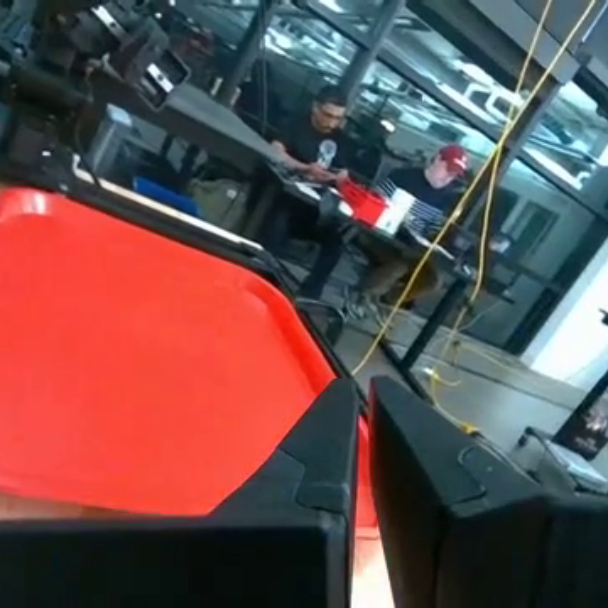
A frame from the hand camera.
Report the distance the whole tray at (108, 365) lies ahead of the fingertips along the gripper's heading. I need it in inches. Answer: I'd say 11.3 inches.
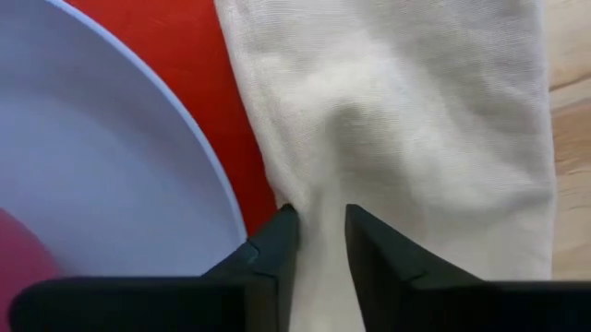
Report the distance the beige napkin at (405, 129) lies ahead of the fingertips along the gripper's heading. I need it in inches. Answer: I'd say 0.9 inches.
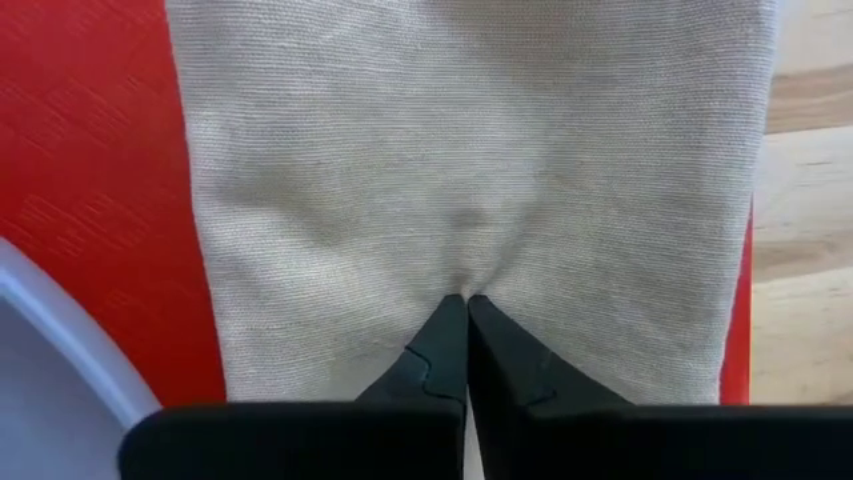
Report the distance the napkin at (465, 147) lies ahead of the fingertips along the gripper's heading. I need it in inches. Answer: I'd say 0.4 inches.
